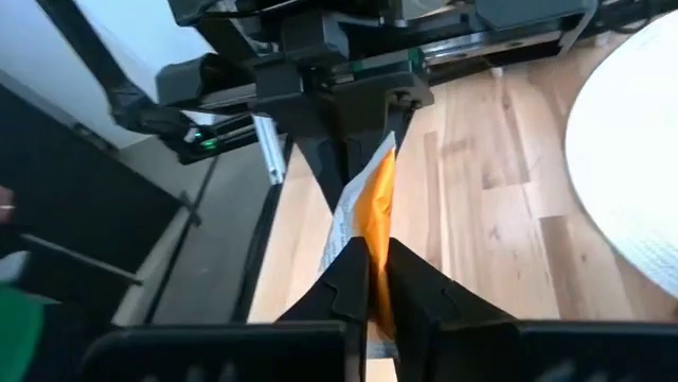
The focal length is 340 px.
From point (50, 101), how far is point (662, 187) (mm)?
approximately 3539 mm
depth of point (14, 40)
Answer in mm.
approximately 2255 mm
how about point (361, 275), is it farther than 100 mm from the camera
no
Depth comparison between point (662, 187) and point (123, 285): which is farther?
point (123, 285)
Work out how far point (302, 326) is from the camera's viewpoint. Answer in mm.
approximately 35 mm
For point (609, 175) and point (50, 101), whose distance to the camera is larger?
point (50, 101)
